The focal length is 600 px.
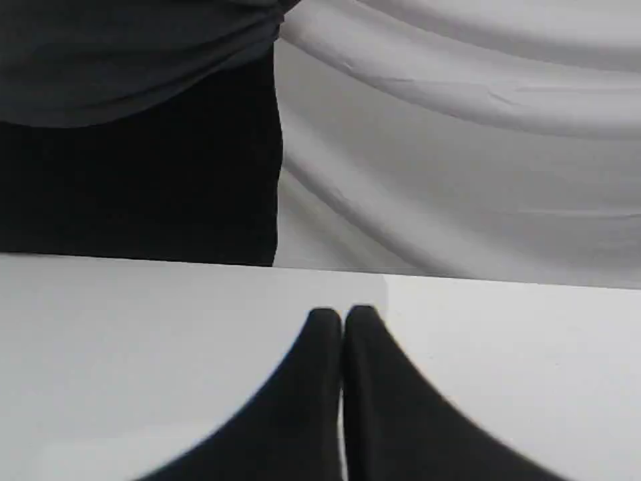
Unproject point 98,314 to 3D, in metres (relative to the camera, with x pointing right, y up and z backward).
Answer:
(-0.227, -0.075, -0.630)

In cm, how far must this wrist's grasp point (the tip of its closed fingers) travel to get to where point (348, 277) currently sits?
59.6

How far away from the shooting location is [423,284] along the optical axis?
700mm

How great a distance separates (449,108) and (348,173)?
0.246 m

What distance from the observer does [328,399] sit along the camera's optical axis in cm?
8.3

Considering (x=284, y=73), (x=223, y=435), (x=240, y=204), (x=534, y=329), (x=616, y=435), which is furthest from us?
(x=284, y=73)

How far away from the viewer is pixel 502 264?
4.414ft

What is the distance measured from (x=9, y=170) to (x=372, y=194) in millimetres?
720

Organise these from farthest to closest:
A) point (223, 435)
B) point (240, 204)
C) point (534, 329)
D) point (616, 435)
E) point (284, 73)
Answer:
1. point (284, 73)
2. point (240, 204)
3. point (534, 329)
4. point (616, 435)
5. point (223, 435)

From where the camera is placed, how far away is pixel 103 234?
2.573 feet

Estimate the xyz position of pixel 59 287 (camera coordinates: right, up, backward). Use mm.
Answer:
(-292, -52, -689)

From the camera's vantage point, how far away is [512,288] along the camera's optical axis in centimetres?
69.4

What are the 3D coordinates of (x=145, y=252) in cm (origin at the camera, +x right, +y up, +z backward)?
(-22.9, -1.6, -80.1)

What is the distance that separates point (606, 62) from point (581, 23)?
0.300ft

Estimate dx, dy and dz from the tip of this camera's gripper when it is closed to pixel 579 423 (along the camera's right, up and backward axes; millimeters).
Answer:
(197, -120, -352)

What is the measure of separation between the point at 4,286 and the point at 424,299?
1.538ft

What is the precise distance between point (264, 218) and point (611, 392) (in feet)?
1.516

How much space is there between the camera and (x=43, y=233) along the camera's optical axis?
30.72 inches

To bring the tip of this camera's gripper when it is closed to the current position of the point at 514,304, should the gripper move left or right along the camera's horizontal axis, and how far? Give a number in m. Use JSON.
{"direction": "right", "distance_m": 0.206}

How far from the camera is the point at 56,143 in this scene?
725 millimetres

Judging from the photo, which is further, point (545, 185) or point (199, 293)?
point (545, 185)

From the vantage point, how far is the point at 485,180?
124.8 cm

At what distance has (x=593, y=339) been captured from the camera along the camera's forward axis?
1.937 feet

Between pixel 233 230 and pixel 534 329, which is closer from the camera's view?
pixel 534 329

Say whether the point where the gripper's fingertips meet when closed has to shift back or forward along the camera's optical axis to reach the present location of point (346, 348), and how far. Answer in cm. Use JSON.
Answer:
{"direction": "back", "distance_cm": 2.2}

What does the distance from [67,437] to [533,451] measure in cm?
34.1
